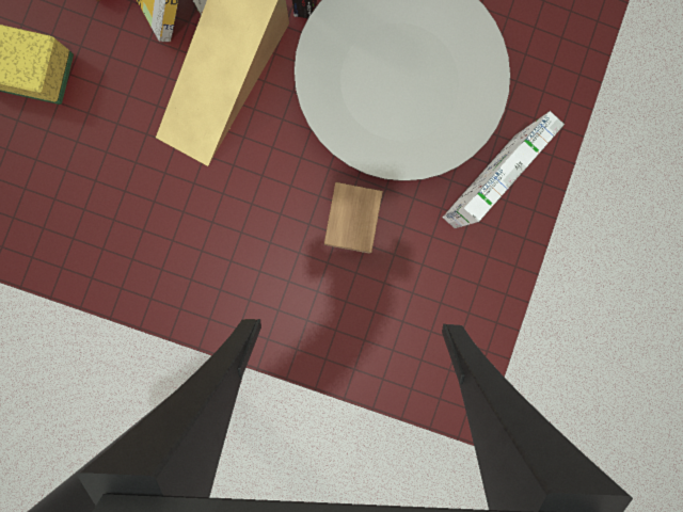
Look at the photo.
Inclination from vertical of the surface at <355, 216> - 90°
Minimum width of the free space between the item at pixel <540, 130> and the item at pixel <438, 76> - 0.023m
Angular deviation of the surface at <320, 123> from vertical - 68°
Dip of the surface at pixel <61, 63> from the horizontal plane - 88°
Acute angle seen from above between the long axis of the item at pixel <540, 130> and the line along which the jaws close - 49°
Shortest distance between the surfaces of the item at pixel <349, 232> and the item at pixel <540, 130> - 0.082m
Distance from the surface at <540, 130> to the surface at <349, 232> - 0.227m
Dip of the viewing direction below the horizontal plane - 88°
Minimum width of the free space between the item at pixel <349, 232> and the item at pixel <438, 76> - 0.015m
